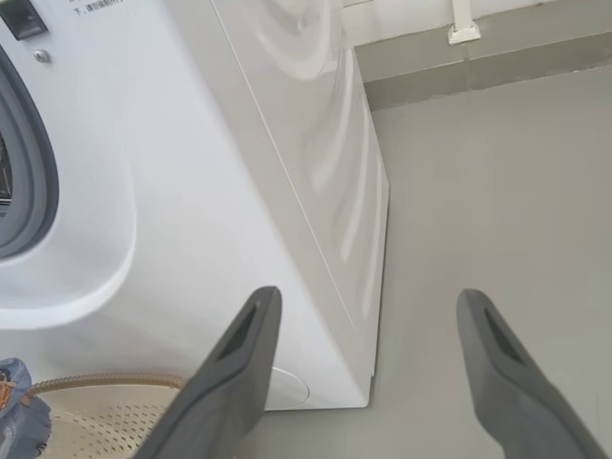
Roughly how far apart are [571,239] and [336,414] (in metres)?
0.38

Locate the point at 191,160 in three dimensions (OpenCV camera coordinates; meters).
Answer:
(-0.070, -0.043, 0.287)

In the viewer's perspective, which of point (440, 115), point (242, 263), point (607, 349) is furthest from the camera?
point (440, 115)

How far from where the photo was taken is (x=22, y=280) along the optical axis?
0.44 m

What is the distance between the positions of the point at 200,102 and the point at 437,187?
550 millimetres

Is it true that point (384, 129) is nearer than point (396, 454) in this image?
No

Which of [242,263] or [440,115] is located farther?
[440,115]

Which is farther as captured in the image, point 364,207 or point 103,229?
point 364,207

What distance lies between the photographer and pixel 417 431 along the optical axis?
1.494 ft

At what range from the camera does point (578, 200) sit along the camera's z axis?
0.60 metres

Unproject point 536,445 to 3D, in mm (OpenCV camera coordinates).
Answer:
(37, 35, 69)

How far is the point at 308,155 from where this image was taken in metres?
0.39

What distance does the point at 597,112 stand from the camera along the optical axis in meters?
0.74

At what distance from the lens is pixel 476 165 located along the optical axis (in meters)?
0.74

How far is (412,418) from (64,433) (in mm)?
400

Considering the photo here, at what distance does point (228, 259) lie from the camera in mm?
345

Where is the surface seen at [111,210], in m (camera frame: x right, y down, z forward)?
(-0.144, -0.014, 0.350)

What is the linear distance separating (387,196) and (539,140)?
283mm

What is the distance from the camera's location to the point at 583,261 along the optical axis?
52.7 centimetres

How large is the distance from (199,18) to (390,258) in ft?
1.53

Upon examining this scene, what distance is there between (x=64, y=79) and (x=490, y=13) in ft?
3.32

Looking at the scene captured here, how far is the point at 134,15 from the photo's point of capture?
23.3 cm

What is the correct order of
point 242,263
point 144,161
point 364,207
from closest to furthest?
point 144,161 → point 242,263 → point 364,207
